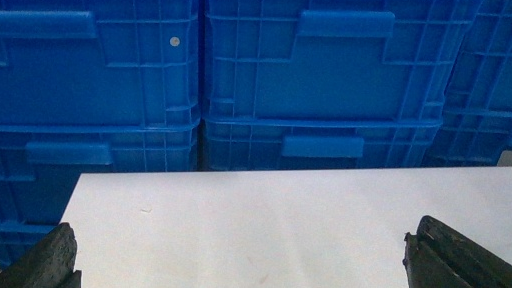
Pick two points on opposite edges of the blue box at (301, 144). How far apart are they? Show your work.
Physical size: about 30.1 cm
Edges: (203, 144), (428, 146)
Size in pixels = sqrt((428 - 203)^2 + (146 - 144)^2) = 225 px
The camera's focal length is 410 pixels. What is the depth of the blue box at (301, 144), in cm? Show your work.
Depth = focal length * physical size / size in pixels = 410 * 30.1 / 225 = 54.8 cm
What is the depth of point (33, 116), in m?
0.480
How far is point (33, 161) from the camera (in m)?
0.500
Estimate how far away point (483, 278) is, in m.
0.077
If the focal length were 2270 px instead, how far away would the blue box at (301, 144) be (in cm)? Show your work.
Depth = focal length * physical size / size in pixels = 2270 * 30.1 / 225 = 303.7 cm
